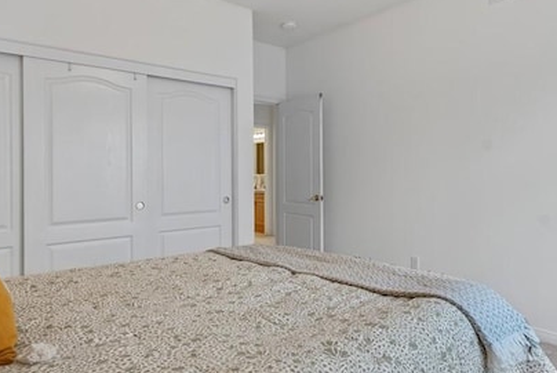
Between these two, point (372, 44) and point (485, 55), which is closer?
point (485, 55)

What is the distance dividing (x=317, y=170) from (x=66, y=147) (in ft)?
7.78

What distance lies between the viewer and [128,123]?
10.4 ft

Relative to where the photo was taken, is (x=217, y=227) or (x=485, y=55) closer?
(x=485, y=55)

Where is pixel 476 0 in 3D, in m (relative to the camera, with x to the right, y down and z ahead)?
(1.56, -1.46, 3.10)

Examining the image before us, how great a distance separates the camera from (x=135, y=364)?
0.95m

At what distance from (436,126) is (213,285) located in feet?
8.52

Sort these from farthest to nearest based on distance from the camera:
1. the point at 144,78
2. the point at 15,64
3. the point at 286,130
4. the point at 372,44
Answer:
the point at 286,130 > the point at 372,44 > the point at 144,78 > the point at 15,64

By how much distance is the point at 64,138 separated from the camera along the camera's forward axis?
2878 millimetres

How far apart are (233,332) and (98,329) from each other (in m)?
0.38

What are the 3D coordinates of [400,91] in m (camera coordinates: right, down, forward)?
(1.12, -0.87, 3.69)

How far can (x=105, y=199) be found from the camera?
3.08 meters

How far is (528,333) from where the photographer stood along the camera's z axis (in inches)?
55.3

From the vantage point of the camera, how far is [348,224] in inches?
167

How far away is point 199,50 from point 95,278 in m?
2.32

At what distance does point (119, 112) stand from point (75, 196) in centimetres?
69

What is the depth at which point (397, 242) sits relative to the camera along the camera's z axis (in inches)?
148

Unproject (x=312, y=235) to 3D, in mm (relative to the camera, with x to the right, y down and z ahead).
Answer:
(371, 523, 4465)

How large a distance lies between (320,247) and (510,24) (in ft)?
8.81

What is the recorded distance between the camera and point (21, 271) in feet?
9.00

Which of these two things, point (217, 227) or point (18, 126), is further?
point (217, 227)

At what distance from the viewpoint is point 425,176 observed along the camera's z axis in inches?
139

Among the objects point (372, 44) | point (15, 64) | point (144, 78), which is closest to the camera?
point (15, 64)
